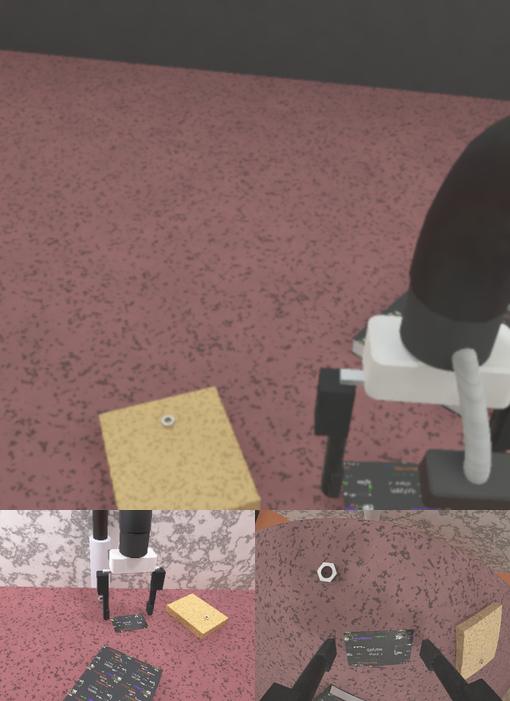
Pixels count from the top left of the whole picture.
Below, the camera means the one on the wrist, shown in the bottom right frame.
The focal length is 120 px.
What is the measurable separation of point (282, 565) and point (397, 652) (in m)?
0.189

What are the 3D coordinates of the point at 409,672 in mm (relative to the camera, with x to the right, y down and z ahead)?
(44, 102, 160)

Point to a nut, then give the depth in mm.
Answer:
[323, 570], 111 mm

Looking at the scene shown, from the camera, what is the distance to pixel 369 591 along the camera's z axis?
0.416ft

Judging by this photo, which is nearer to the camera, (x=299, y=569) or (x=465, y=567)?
(x=299, y=569)

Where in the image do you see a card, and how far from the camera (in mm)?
[378,647], 142 mm

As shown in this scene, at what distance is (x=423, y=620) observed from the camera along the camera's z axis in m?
0.141

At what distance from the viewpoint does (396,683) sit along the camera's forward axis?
16.3 centimetres

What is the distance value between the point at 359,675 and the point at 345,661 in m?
0.033

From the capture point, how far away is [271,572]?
10.5 cm

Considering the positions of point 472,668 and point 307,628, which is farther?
point 472,668

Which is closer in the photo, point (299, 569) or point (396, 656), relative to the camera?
point (299, 569)

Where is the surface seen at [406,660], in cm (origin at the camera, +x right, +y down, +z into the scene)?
(3.5, 7.7, 15.2)

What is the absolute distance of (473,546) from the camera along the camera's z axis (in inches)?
24.61

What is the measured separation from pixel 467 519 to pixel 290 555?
723 mm

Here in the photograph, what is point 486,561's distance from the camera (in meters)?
0.752

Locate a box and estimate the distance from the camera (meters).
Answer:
(477, 640), 0.138 meters

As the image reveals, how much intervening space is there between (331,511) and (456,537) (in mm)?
849

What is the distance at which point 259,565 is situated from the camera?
99 millimetres

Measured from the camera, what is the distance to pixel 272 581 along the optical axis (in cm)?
10.8
